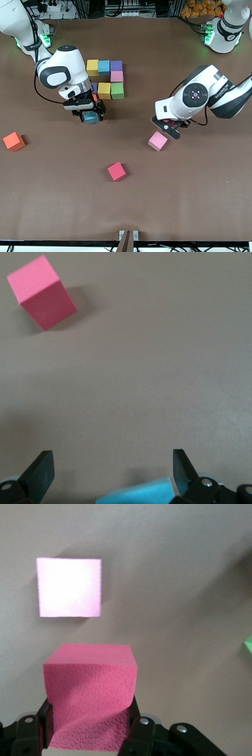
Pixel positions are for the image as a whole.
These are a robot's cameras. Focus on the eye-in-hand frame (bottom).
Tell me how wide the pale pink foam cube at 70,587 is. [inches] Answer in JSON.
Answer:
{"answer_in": 2.5}
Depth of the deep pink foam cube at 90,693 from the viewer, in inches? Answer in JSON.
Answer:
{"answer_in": 5.0}
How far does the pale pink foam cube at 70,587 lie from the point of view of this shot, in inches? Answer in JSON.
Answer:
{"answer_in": 8.2}
